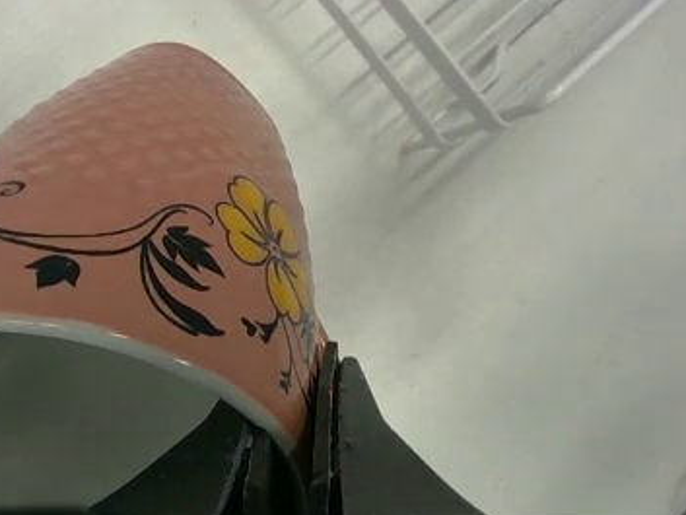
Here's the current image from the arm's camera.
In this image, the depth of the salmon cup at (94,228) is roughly 0.11m.
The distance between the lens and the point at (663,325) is 0.42m.
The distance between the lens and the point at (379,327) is 0.38m.
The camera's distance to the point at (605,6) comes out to 0.41m.
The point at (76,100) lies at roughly 0.14m from the camera.
